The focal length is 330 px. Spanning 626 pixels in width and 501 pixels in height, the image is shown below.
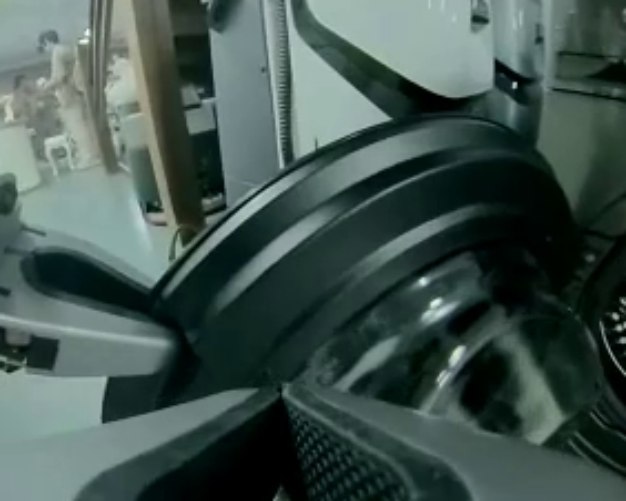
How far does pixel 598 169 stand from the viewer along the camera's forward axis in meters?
1.026

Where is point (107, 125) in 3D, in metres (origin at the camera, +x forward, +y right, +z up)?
(2.526, -1.807, 1.091)

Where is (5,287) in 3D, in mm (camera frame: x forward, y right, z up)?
(113, -132, -19)

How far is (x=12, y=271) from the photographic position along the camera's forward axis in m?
0.121

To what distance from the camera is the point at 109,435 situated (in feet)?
0.216

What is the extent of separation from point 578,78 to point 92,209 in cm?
288.9

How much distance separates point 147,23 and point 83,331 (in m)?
1.409

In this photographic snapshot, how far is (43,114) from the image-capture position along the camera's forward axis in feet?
8.844

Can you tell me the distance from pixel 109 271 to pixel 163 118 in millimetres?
1329

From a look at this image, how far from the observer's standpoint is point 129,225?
5.756ft

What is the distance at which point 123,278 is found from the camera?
175 mm

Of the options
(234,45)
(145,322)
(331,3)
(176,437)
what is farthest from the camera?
(234,45)

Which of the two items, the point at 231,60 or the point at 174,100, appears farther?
the point at 174,100

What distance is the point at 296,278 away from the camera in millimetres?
157

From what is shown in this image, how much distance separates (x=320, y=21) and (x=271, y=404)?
664mm

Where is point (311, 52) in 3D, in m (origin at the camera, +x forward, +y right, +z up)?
(0.592, 0.002, 0.387)

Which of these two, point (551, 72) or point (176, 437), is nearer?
point (176, 437)

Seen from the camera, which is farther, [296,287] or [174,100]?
[174,100]

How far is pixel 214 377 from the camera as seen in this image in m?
0.164

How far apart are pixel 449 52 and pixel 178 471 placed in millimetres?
702

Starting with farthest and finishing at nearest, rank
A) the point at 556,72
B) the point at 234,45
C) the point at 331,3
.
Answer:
the point at 556,72 → the point at 234,45 → the point at 331,3

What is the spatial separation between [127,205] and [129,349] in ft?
7.322

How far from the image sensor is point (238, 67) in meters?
0.733
